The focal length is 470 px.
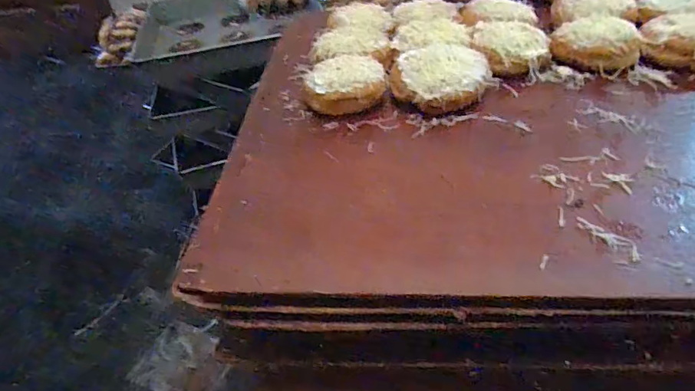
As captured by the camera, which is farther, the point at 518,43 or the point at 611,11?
the point at 611,11

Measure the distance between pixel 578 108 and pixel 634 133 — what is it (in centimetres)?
5.8

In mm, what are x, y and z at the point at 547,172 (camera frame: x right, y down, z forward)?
(170, -19, 398)

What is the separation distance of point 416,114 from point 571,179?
0.161m

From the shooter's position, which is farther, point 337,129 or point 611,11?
point 611,11

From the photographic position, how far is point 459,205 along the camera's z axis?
1.266ft

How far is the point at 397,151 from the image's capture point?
0.440 meters

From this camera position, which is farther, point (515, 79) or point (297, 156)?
point (515, 79)

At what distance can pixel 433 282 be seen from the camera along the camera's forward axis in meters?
0.340

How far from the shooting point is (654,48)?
0.520 meters

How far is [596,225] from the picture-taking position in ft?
1.125

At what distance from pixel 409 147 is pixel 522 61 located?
18.2 cm

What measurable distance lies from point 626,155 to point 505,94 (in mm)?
138

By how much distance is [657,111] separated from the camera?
0.458 m

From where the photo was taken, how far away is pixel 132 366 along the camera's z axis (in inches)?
34.69

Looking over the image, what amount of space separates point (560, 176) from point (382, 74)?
20.7 cm

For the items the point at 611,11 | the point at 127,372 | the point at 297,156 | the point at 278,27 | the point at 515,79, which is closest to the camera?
the point at 297,156

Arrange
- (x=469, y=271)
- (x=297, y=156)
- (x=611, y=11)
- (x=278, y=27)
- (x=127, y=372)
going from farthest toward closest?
(x=278, y=27) > (x=127, y=372) > (x=611, y=11) > (x=297, y=156) > (x=469, y=271)

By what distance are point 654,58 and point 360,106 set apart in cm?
33.7

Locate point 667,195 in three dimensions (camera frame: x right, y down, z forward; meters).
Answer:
(0.251, 0.000, 0.366)

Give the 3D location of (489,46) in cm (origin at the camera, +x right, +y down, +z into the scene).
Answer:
(16.0, -16.8, 52.6)

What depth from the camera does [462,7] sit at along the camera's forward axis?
24.17 inches

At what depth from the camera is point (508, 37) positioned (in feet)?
1.745
